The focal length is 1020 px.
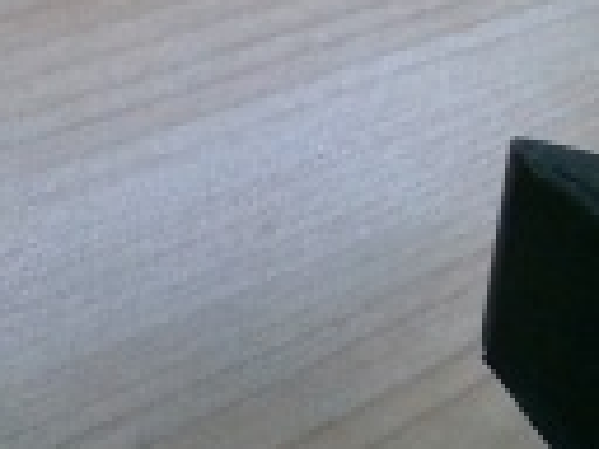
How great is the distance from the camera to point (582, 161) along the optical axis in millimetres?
99

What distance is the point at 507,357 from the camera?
103 millimetres

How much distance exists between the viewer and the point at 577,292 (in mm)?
93

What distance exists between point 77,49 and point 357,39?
42 mm

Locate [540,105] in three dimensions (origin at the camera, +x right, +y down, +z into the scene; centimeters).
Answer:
(3.3, -1.8, 15.7)

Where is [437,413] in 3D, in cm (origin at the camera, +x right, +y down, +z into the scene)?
(1.5, 2.3, 13.1)

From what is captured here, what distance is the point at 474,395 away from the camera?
133 mm

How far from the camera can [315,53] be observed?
15.1 centimetres

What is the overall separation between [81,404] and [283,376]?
2.5 cm

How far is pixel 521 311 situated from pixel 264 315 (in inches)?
1.53

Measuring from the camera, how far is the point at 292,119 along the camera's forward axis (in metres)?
0.145

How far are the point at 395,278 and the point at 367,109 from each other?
0.085 feet

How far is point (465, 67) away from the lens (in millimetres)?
157

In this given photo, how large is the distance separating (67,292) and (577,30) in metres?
0.090

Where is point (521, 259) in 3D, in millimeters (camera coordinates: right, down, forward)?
(19, 3, 100)

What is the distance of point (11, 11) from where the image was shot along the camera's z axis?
14.2cm

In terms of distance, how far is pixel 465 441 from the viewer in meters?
0.130

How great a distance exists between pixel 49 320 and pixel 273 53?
53mm
